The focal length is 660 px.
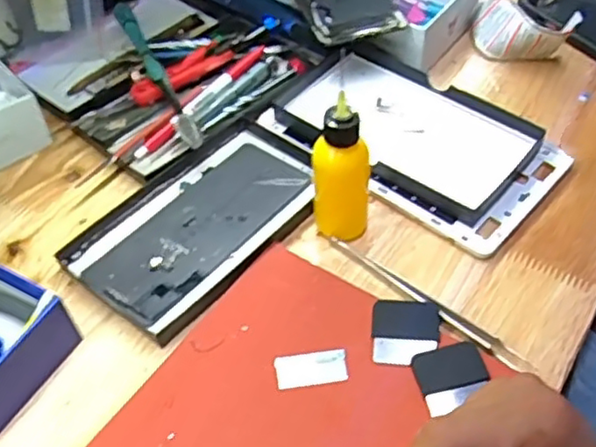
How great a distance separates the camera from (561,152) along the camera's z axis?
0.477 meters

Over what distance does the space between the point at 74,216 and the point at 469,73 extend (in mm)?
330

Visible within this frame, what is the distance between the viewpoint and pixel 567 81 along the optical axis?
0.541 meters

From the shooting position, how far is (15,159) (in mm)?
497

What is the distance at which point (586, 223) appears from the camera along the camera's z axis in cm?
44.0

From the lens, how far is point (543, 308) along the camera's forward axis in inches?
15.75

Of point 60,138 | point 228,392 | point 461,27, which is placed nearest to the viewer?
point 228,392

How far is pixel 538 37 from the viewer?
51.9cm

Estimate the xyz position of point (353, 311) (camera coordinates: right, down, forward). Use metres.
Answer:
(0.034, 0.054, 0.397)

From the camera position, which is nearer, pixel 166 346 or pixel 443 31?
pixel 166 346

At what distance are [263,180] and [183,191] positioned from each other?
56 mm

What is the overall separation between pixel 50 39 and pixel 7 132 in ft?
0.377

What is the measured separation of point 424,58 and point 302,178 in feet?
0.510

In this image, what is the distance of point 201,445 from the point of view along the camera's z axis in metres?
0.344

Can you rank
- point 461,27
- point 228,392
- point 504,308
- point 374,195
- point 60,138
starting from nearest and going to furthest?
point 228,392 < point 504,308 < point 374,195 < point 60,138 < point 461,27

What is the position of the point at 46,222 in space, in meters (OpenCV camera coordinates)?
(-0.172, 0.001, 0.465)

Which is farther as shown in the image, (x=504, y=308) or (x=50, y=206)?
(x=50, y=206)

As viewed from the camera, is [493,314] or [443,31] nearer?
[493,314]

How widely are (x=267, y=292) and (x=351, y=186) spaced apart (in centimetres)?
8.3

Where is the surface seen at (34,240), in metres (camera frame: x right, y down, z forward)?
(-0.175, 0.013, 0.453)

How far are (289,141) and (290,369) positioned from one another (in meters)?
0.188

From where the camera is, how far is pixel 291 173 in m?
0.479

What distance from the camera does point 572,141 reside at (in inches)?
18.99
